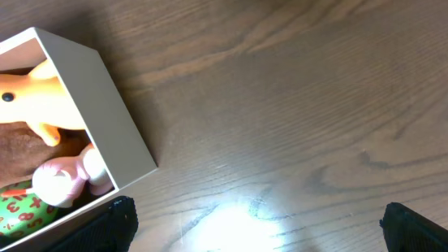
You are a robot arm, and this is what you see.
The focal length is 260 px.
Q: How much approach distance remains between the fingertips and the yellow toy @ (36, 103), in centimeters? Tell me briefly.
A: Roughly 20.3 cm.
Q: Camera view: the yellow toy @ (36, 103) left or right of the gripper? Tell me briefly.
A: Pretty sure it's left.
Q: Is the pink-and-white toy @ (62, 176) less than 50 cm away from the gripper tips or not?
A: Yes.
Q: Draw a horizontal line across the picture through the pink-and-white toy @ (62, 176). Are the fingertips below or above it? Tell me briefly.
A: In the picture, the fingertips are below the pink-and-white toy @ (62, 176).
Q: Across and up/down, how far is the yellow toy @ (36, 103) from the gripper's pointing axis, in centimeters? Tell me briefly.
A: You'd move 25.0 cm left and 3.0 cm down.
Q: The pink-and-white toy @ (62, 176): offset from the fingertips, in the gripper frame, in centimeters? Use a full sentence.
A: It's 21.8 cm left, 10.3 cm down and 16.6 cm forward in the gripper's frame.
